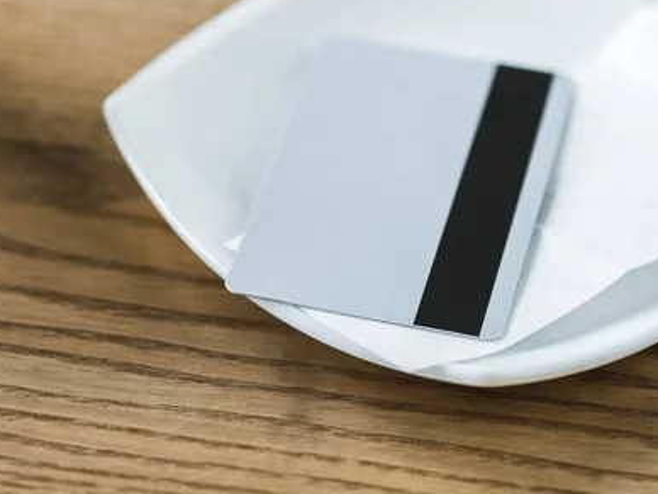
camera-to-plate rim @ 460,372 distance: 38 cm.
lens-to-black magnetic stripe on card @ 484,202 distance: 41 cm.
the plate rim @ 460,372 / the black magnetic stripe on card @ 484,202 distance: 5 cm.
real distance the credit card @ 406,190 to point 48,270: 8 cm.
